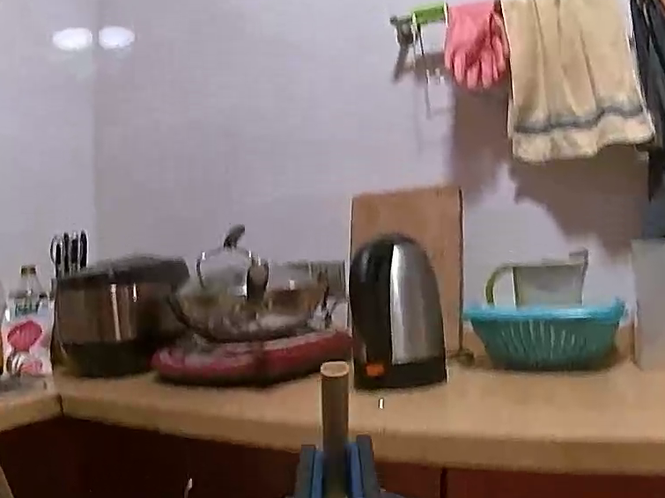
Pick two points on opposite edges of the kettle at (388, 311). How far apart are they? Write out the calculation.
Actual size: about 14.1 cm
Edge pixels: (350, 314), (440, 307)
Apparent size = sqrt((440 - 350)^2 + (314 - 307)^2) = 90 px
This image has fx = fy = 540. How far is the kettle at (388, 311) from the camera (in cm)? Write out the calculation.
Depth = focal length * actual size / apparent size = 540 * 14.1 / 90 = 84.6 cm
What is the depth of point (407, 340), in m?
0.80
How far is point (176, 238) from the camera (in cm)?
150.2
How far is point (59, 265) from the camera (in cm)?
122.6
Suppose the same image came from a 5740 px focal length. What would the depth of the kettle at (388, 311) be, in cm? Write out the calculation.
Depth = focal length * actual size / apparent size = 5740 * 14.1 / 90 = 899.3 cm
